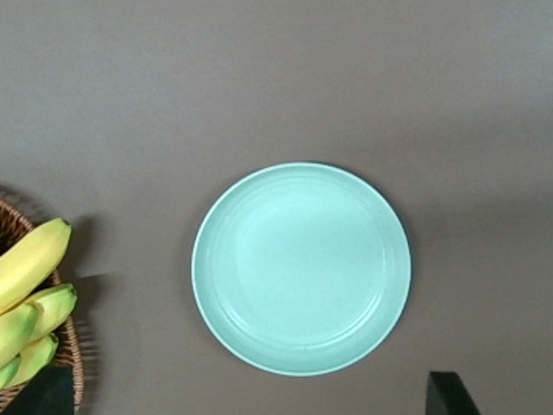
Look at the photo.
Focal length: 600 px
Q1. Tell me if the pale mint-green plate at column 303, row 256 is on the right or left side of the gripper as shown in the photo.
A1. right

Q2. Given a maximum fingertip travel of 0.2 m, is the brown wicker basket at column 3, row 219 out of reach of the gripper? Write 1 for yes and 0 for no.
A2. 1

